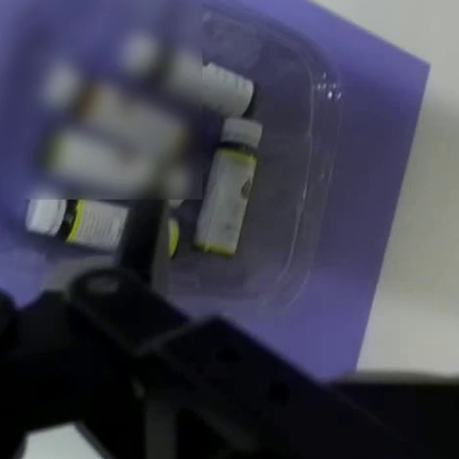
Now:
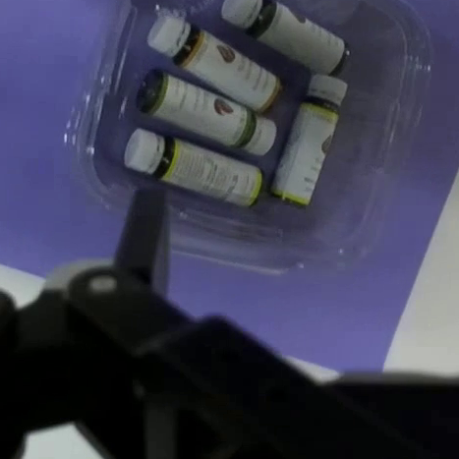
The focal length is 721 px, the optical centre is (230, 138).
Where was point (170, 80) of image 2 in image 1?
[67, 135]
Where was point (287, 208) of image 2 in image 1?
[212, 259]
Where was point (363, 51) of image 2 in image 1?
[273, 92]
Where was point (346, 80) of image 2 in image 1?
[260, 121]
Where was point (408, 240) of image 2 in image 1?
[350, 286]
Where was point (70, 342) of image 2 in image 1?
on the gripper
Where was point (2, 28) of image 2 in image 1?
out of view
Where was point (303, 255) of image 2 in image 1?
[236, 312]
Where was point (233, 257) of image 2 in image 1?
hidden
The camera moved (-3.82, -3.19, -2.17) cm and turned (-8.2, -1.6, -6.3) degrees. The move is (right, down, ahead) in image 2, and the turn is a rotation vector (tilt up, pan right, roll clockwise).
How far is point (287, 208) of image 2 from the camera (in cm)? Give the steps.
In image 1: (212, 259)
Lens distortion: small
With the camera's turn undone = (212, 259) rotated by (8.2, 1.6, 6.3) degrees = (225, 153)
Disparity in x = 225 − 287 = -62 px
Pixels from centre = 225 − 230 = -5 px
Depth = (focal length × move right − pixels from centre × move ahead) ÷ disparity = (721 × (-3.82) − (-5) × (-2.17)) ÷ (-62) = (-2754.22 − 10.85) ÷ (-62) = -2765.07 ÷ (-62) = 44.6 cm
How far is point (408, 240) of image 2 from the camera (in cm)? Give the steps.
In image 1: (350, 286)
Lens distortion: small
With the camera's turn undone = (350, 286) rotated by (8.2, 1.6, 6.3) degrees = (357, 195)
Disparity in x = 357 − 408 = -51 px
Pixels from centre = 357 − 230 = 127 px
Depth = (focal length × move right − pixels from centre × move ahead) ÷ disparity = (721 × (-3.82) − 127 × (-2.17)) ÷ (-51) = (-2754.22 − (-275.59)) ÷ (-51) = -2478.63 ÷ (-51) = 48.6 cm
